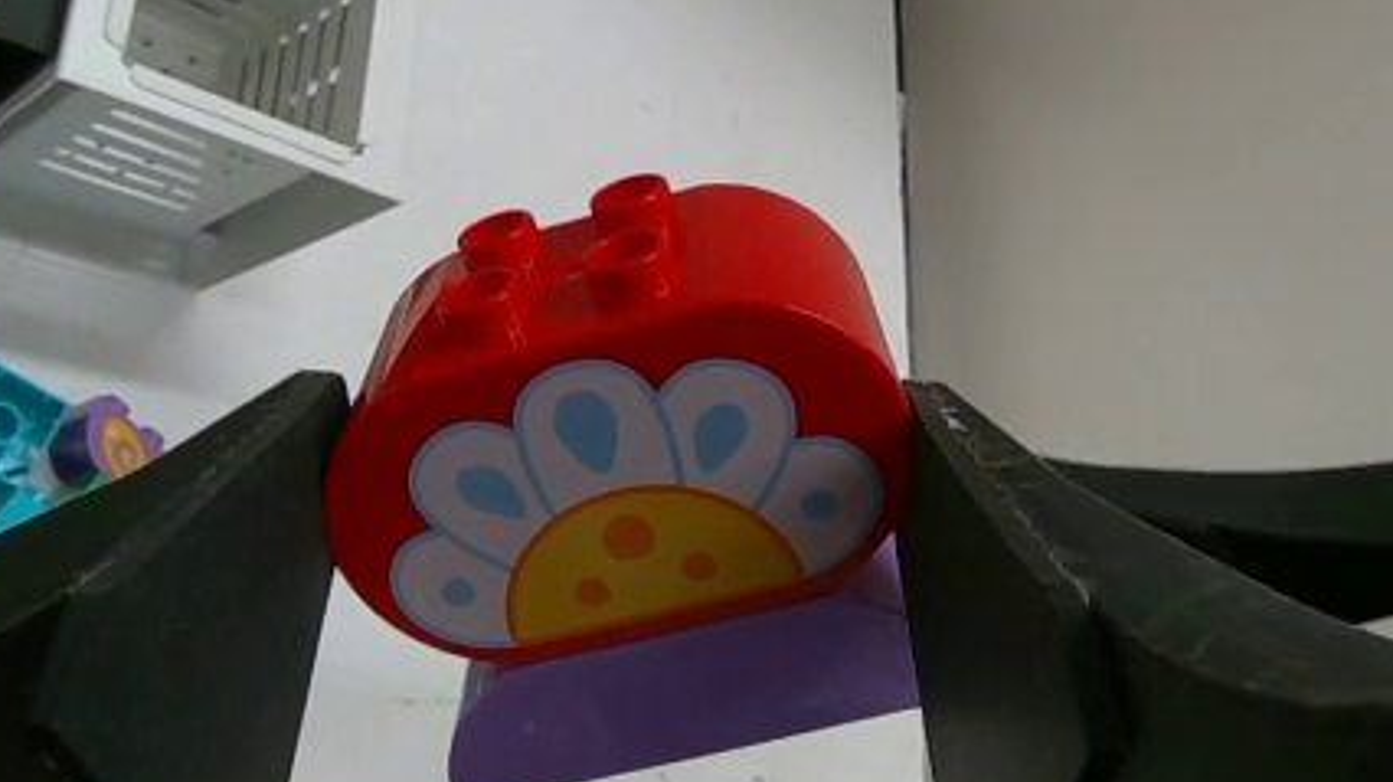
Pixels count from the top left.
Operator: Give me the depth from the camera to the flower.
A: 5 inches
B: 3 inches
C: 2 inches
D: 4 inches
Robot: A
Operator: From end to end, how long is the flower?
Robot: 2 inches
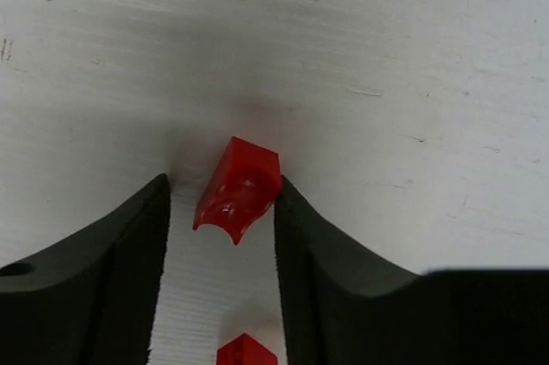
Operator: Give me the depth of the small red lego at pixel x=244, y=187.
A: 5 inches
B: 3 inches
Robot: A
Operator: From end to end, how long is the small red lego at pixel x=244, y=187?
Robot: 1 inch
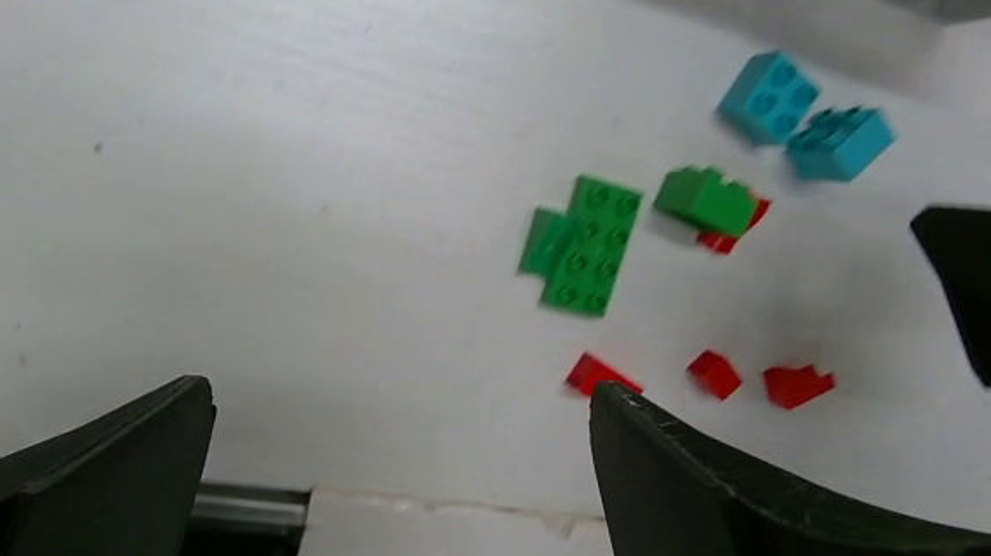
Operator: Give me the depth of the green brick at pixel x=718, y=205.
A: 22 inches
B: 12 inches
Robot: B
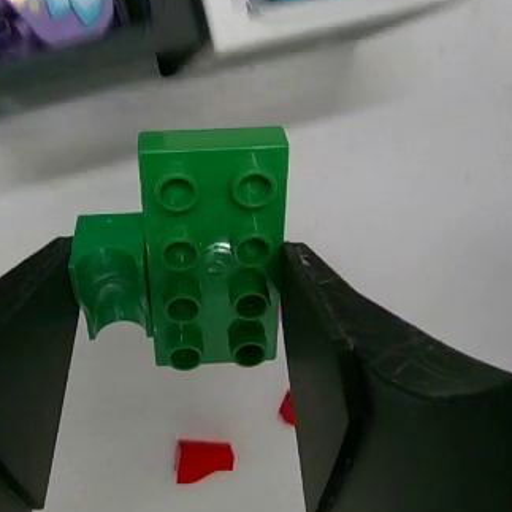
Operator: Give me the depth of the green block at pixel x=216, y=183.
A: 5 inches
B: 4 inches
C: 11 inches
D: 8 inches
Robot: A
